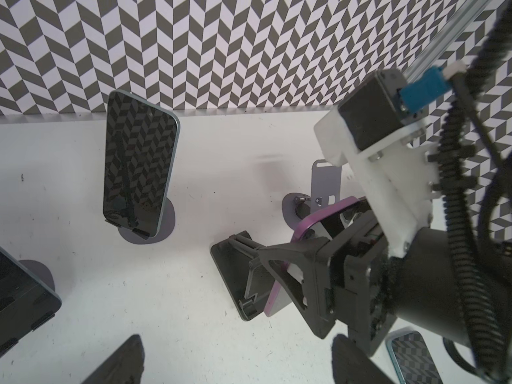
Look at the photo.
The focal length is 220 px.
(1) Bucketing x into two bins where bin 0 is the left half, which does the phone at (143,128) fall in, column 0 or column 1?
Solution: Column 0.
(2) Is the left half of the image free of the phone?
Solution: No.
